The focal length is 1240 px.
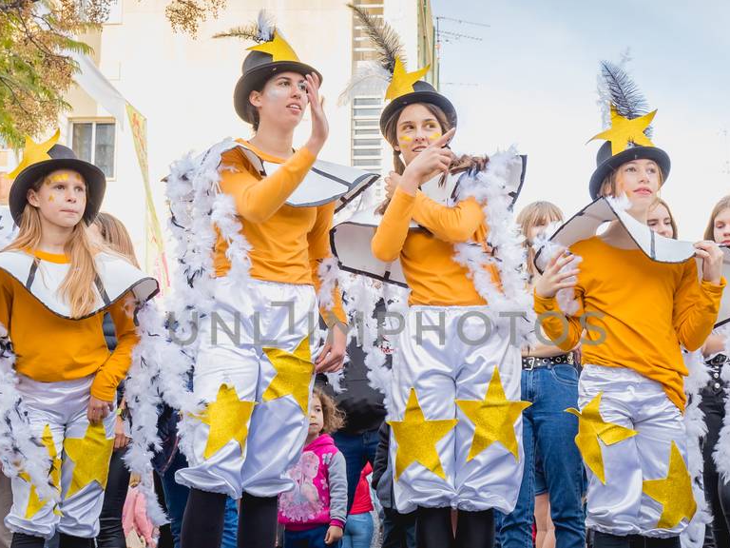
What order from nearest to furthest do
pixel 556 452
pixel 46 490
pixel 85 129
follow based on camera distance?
pixel 46 490
pixel 556 452
pixel 85 129

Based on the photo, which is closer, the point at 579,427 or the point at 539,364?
the point at 579,427

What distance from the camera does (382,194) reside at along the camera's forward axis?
5279 mm

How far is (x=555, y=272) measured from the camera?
4443 millimetres

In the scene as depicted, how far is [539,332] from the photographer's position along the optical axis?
534cm

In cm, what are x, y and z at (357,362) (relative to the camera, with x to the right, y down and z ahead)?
(-3, 43, 601)

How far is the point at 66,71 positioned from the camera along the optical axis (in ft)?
37.5

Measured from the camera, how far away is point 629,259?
4.59 m

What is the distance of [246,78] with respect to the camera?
15.8ft

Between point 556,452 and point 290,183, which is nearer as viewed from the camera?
point 290,183

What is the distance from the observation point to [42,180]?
4.65 metres

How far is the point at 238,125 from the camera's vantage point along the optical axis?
93.3 feet

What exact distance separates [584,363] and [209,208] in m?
1.49

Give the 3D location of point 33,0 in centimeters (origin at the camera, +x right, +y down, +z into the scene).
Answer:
(-262, -216, 993)

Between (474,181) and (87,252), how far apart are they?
1.50 meters

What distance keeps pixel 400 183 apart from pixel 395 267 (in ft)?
1.30

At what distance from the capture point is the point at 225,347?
4392 millimetres

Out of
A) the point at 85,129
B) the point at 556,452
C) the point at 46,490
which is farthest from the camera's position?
the point at 85,129

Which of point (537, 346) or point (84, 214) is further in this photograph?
point (537, 346)

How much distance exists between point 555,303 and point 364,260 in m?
0.81

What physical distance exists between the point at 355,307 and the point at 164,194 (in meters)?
0.96

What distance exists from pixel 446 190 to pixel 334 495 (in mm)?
2011

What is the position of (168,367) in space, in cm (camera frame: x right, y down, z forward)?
(-74, 36, 469)
